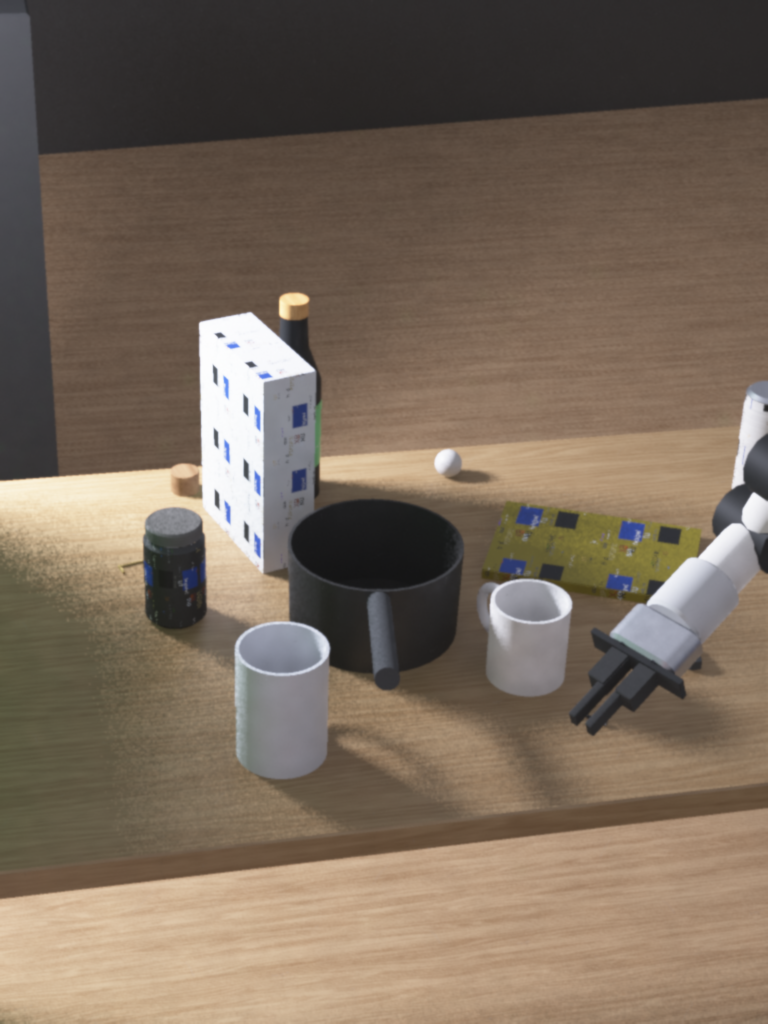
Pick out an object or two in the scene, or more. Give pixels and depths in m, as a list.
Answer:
- ball (448, 463): 2.090 m
- mug (525, 635): 1.721 m

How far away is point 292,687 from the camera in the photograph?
1.590 meters

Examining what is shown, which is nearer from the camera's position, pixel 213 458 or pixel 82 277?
pixel 213 458

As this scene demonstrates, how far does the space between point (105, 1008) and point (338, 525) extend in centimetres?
90.5

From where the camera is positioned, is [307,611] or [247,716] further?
[307,611]

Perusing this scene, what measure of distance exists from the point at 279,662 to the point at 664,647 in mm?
342

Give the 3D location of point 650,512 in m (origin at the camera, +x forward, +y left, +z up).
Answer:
(2.056, -0.293, -0.001)

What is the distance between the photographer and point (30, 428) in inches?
113.18

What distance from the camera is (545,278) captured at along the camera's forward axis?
4529 mm

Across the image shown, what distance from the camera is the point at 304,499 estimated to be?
6.243 feet

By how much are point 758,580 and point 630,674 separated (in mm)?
405

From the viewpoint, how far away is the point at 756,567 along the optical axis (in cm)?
163.9

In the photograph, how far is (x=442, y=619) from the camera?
1.783 metres

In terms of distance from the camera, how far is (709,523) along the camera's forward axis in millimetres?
2040

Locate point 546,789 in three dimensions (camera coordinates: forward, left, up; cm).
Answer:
(163.8, -14.2, -24.3)

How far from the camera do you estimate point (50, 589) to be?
188.5 cm

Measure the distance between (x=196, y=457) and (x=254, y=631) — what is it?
2.095 m

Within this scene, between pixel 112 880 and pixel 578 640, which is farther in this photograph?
pixel 578 640
